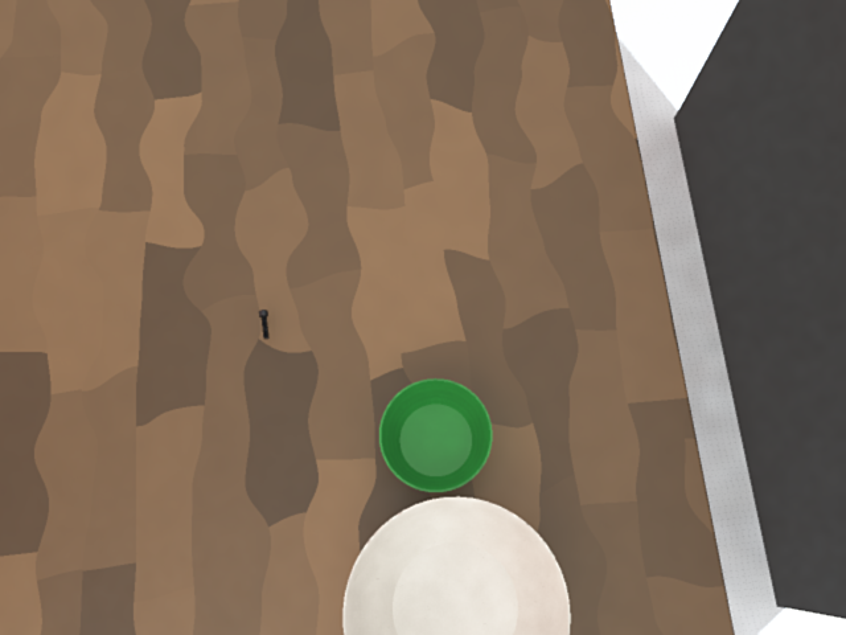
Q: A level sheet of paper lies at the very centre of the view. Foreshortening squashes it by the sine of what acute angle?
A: 74°.
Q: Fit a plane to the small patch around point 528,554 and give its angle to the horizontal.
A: 57°.
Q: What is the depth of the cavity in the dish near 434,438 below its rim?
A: 3 cm.
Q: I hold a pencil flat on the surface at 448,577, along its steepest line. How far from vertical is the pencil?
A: 90°.
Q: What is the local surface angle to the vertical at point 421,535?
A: 42°.
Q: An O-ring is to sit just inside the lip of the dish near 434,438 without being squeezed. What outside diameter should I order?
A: 8 cm.
